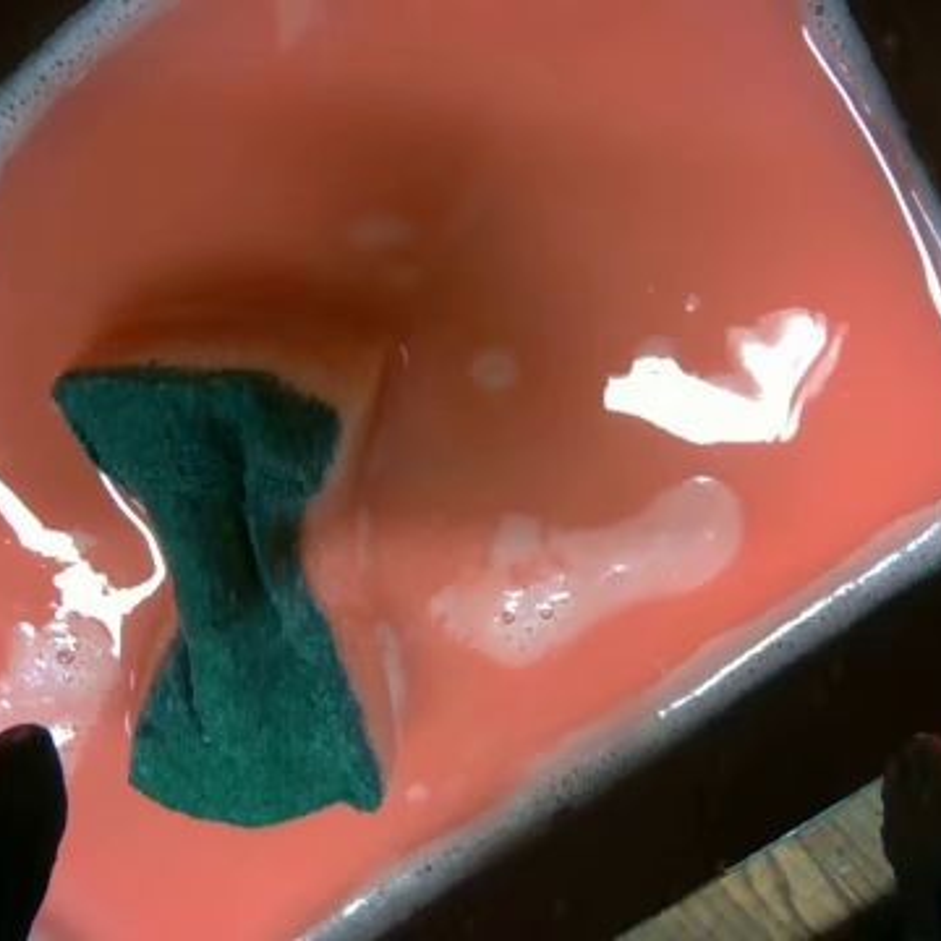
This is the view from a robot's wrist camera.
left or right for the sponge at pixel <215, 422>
left

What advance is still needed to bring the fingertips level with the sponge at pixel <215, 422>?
5 centimetres

